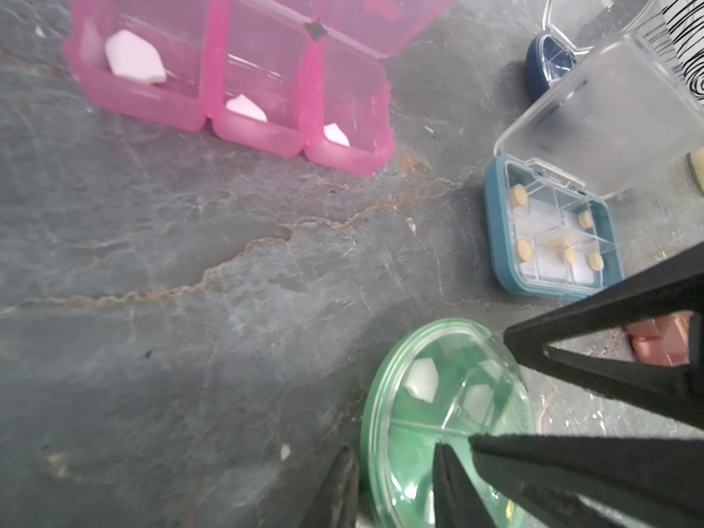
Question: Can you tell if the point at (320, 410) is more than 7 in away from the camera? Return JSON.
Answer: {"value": false}

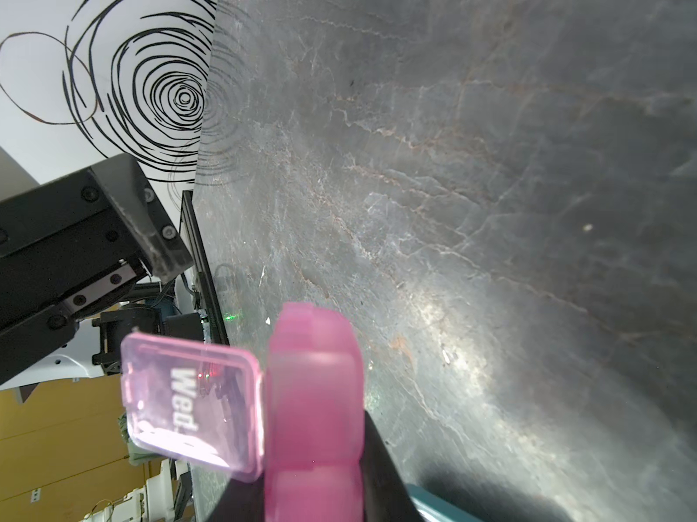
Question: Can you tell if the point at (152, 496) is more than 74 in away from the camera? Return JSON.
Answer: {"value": false}

